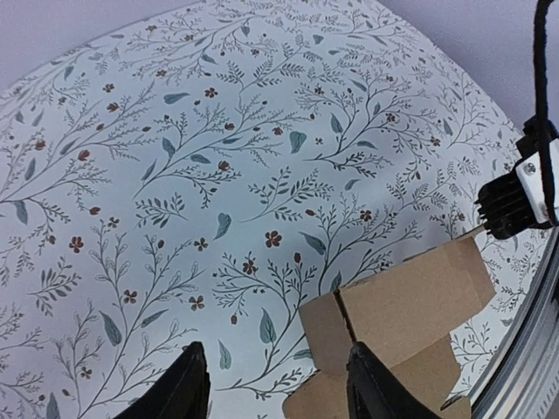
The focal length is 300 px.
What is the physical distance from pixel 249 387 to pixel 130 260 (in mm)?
157

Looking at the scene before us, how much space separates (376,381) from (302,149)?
28.7 cm

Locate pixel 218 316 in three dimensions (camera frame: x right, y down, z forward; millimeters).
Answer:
(-51, 98, 246)

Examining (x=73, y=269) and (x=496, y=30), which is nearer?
(x=73, y=269)

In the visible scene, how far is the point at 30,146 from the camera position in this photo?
11.02 inches

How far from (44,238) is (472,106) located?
66.3 centimetres

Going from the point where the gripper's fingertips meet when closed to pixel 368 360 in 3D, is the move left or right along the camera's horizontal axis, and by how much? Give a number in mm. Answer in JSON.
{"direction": "right", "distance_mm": 27}

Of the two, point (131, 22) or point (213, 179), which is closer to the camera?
point (213, 179)

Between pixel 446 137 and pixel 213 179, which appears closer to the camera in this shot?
pixel 213 179

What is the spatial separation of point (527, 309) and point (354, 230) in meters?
0.30

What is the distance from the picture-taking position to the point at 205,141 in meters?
0.32

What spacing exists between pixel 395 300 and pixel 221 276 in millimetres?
154

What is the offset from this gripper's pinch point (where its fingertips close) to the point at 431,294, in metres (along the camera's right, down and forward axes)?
(0.103, 0.008, 0.083)

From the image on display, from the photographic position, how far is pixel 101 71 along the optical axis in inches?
13.51

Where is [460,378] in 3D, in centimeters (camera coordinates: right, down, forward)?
(20.2, 19.2, 24.7)

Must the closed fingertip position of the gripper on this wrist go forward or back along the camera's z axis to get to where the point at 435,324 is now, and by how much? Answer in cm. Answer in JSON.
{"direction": "forward", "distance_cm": 7.7}

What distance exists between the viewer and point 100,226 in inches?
10.24

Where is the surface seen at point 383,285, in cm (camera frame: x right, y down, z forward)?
(6.6, 5.0, 17.4)

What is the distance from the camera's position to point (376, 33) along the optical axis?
1.572 ft

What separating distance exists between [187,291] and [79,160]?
0.638 ft

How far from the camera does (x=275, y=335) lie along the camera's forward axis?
24.7 centimetres

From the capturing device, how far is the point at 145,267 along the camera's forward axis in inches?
9.95

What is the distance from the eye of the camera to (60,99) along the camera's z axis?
314mm

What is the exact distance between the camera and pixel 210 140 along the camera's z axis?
12.57 inches

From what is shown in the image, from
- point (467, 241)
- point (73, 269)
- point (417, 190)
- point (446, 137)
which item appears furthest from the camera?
point (446, 137)

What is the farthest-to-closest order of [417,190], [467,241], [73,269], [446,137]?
[446,137], [417,190], [73,269], [467,241]

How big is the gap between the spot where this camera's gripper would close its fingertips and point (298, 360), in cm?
17.1
